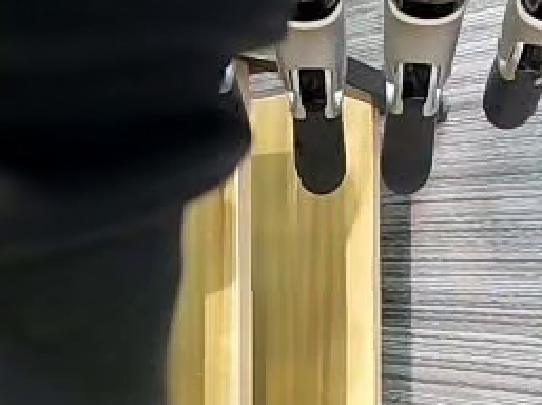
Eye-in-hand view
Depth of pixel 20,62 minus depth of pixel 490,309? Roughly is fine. -55 cm
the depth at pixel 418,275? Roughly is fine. 65 cm
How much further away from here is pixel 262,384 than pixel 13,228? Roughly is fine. 59 cm
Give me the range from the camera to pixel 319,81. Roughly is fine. 14 cm
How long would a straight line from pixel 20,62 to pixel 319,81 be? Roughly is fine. 10 cm
